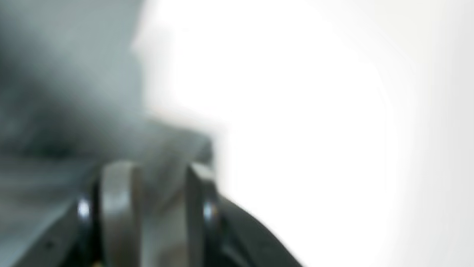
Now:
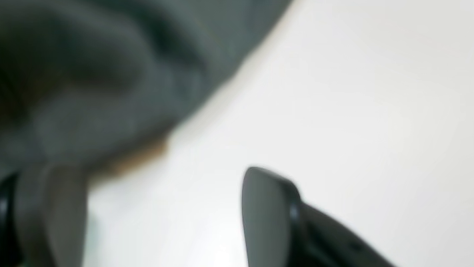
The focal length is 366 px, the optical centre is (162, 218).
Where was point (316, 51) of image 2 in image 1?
out of view
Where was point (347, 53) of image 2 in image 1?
out of view
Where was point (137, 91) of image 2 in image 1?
out of view
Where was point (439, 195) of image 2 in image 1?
out of view
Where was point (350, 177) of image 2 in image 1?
out of view
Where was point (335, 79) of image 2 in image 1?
out of view
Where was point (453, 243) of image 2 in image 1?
out of view
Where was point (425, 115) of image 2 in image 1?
out of view
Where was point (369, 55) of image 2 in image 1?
out of view
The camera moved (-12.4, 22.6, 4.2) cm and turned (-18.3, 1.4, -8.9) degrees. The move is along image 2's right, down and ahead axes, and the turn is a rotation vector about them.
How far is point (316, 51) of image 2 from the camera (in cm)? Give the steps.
Same point in image 1: out of view, so can't triangulate
Depth by eye ~ 14.5 cm
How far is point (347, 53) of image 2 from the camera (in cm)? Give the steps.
Same point in image 1: out of view, so can't triangulate
Depth by eye ~ 14.8 cm
